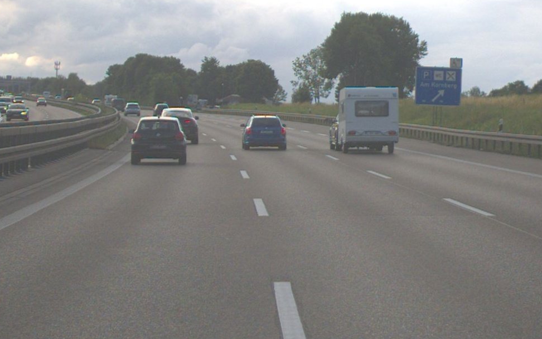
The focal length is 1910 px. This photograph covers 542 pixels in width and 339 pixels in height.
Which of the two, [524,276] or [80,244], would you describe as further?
[80,244]

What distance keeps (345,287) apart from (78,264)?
11.4 ft

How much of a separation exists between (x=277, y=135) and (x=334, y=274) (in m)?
58.5

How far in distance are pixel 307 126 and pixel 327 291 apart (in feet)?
200

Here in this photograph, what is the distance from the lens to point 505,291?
16.3 m

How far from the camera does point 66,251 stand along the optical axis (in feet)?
67.6

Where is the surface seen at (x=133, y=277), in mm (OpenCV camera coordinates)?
(-1244, 977, 17373)

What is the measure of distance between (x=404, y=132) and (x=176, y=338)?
58329 mm

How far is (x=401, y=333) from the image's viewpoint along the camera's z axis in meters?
13.3

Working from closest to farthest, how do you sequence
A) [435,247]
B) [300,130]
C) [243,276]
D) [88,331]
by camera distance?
[88,331], [243,276], [435,247], [300,130]

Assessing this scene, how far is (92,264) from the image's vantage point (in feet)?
62.0

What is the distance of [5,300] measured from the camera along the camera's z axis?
1548 centimetres

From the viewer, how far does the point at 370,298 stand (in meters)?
15.6

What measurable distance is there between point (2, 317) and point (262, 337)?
225 centimetres

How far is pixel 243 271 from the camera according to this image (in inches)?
721

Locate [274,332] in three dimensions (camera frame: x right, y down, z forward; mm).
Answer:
(20, 1126, 13325)

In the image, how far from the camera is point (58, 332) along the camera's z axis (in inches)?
520

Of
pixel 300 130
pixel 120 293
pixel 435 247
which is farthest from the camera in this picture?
pixel 300 130

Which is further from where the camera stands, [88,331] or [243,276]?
[243,276]

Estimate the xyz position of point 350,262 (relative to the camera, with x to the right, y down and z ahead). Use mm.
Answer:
(794, 922, 19129)

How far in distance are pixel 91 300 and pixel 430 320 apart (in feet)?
9.60

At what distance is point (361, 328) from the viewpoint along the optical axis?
1346cm

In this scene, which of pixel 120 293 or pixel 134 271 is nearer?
pixel 120 293
